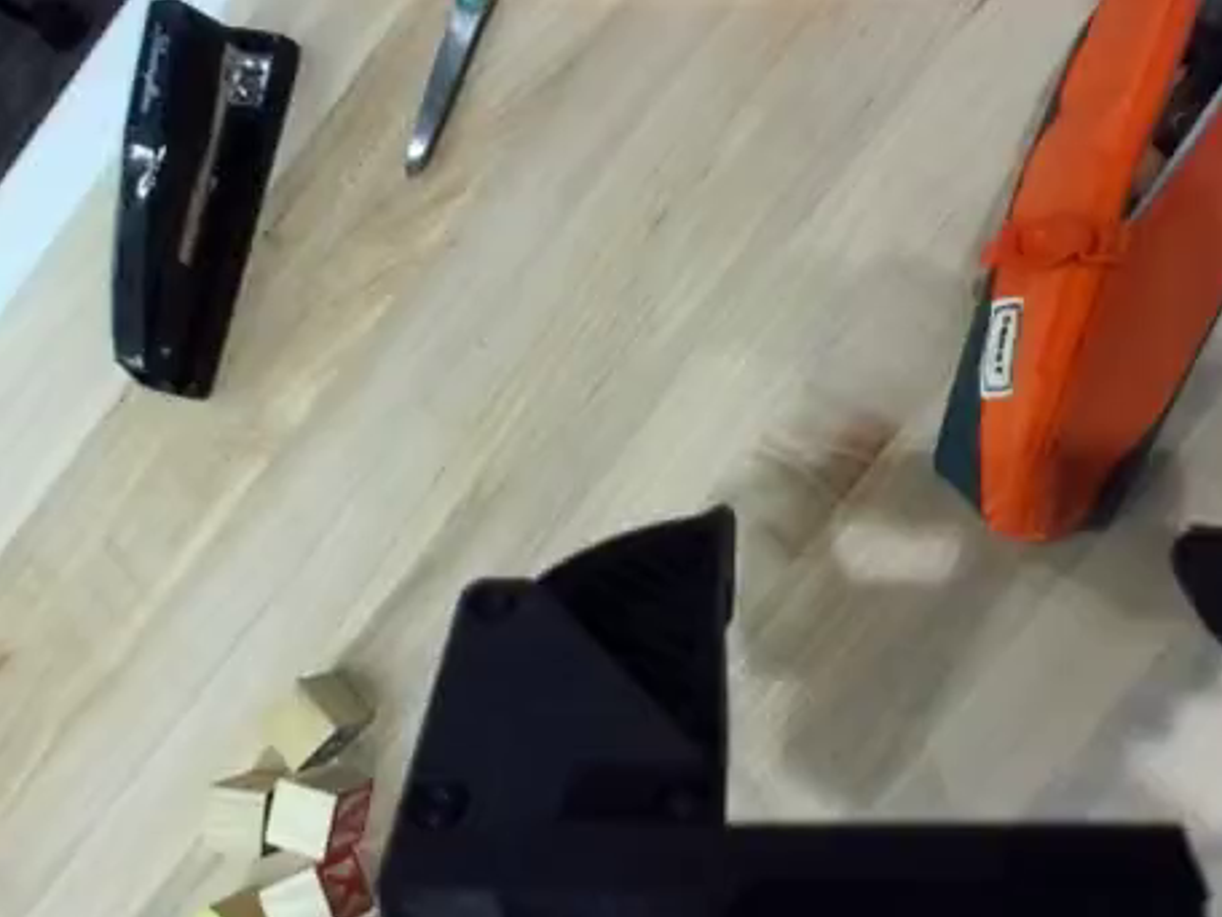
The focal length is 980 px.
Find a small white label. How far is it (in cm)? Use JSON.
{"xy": [1008, 307], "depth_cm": 35.5}
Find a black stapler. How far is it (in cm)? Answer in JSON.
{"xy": [213, 87], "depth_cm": 45.7}
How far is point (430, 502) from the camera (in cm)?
46.1
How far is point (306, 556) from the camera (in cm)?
47.2
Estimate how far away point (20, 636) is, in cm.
50.4
